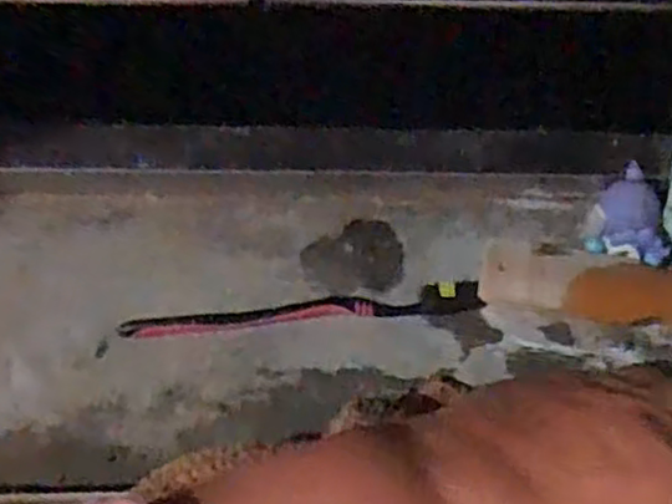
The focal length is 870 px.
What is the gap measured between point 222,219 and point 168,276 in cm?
4.5

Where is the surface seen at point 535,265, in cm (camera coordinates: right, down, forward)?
(10.8, 0.7, 46.6)

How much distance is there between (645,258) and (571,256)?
0.041 meters

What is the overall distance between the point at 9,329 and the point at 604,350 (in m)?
0.308

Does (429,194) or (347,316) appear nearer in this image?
(347,316)

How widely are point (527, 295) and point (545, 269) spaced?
18 millimetres

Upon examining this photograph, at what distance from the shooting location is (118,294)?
46.6 centimetres

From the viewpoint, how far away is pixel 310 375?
1.464ft

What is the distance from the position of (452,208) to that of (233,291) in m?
0.132

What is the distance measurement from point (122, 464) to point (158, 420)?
27mm

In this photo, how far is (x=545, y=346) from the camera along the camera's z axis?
0.451 m

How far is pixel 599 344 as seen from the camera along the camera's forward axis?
0.453 meters

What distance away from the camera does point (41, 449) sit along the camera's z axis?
420 mm

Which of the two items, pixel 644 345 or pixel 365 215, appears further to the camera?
pixel 365 215

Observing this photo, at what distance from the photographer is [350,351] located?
1.470 feet

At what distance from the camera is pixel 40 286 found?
467mm

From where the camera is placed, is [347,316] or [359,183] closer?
[347,316]

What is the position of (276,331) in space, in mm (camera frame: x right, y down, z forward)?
(-30, 41, 454)

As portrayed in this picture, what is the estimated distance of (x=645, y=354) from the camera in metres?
0.451

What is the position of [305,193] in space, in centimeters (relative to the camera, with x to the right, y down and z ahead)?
(-1.7, -3.3, 50.2)

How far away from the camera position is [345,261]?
0.484m
